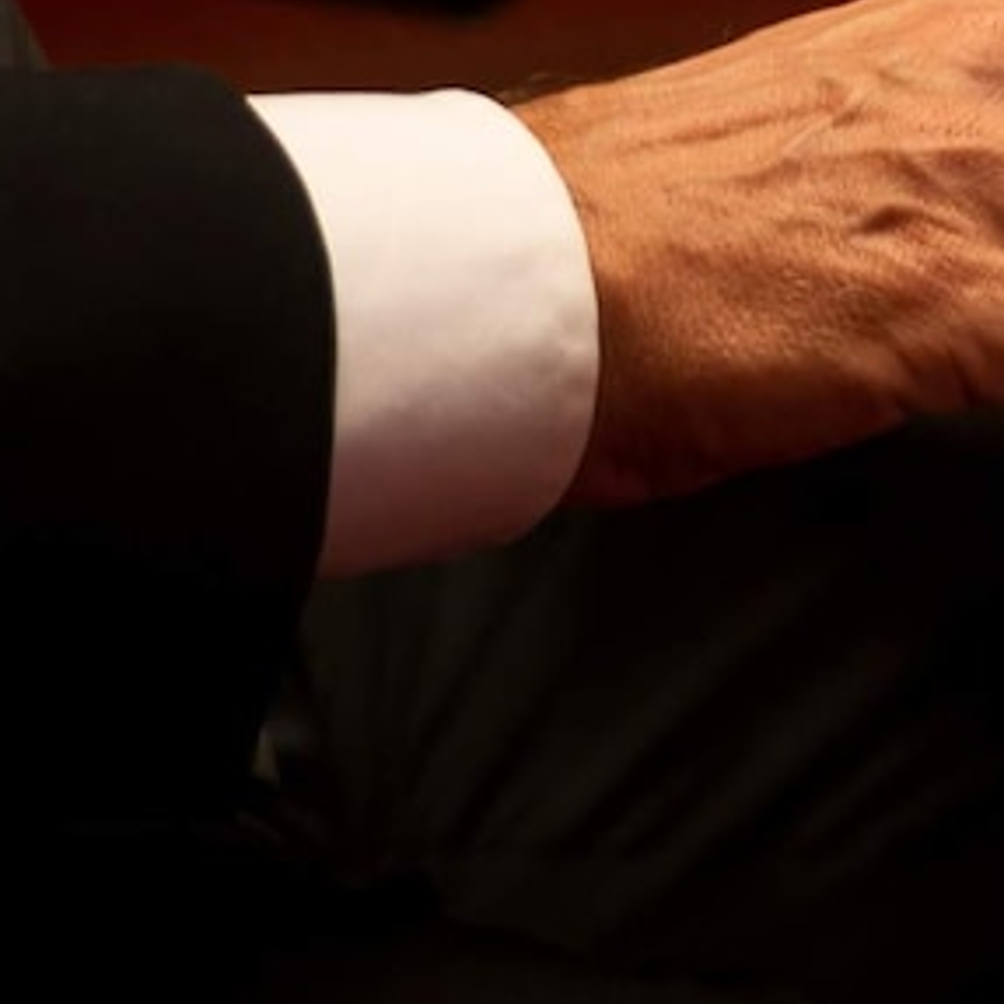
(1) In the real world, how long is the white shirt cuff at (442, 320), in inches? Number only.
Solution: 3.2
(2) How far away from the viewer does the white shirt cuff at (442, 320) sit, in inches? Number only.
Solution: 36.8
